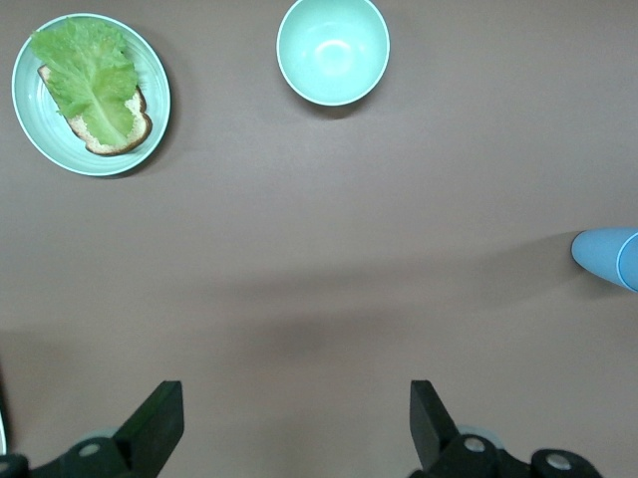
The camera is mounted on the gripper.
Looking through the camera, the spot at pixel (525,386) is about 57.8cm away.
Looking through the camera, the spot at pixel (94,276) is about 54.5cm away.
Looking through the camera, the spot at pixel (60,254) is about 54.0cm away.
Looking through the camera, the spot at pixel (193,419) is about 58.1cm away.
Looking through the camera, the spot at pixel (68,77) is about 47.7cm away.
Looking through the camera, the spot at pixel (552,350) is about 56.9cm away.
